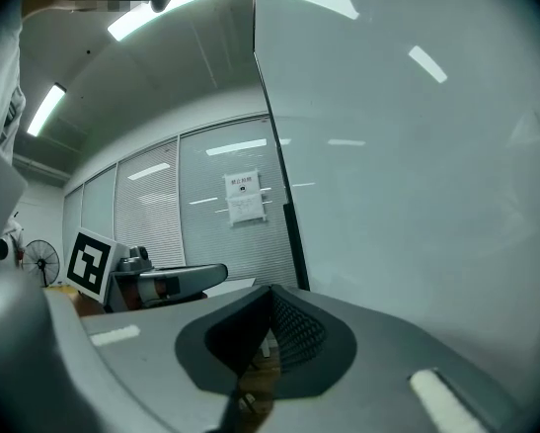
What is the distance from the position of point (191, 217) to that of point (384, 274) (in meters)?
1.484

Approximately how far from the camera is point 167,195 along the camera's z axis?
1.362 meters

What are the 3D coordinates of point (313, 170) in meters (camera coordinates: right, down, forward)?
(0.051, -0.054, 0.167)

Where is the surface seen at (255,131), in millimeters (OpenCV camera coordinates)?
(-155, -869, 1413)

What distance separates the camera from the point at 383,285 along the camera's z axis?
8.4cm

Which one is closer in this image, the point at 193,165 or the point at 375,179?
the point at 375,179

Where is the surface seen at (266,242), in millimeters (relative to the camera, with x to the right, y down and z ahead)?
(-35, 227, 1278)

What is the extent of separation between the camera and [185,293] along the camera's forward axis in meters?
0.130

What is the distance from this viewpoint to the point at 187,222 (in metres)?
1.313

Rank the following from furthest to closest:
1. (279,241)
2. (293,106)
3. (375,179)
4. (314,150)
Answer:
(279,241), (293,106), (314,150), (375,179)

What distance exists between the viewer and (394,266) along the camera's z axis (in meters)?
0.074

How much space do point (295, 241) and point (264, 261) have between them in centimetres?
104.0

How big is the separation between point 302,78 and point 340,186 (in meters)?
0.127

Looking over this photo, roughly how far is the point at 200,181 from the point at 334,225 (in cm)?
146.1

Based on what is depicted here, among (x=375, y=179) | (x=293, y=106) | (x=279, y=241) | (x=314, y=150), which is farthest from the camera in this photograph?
(x=279, y=241)

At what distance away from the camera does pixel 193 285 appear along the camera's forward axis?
135 millimetres

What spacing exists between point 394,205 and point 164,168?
1884 millimetres

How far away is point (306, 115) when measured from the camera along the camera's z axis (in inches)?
5.77

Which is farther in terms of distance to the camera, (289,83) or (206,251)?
(206,251)

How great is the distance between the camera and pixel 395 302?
0.072 m

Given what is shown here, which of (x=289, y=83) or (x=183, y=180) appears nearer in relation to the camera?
(x=289, y=83)

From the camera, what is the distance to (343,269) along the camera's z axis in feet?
0.453

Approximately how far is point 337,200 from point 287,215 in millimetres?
167
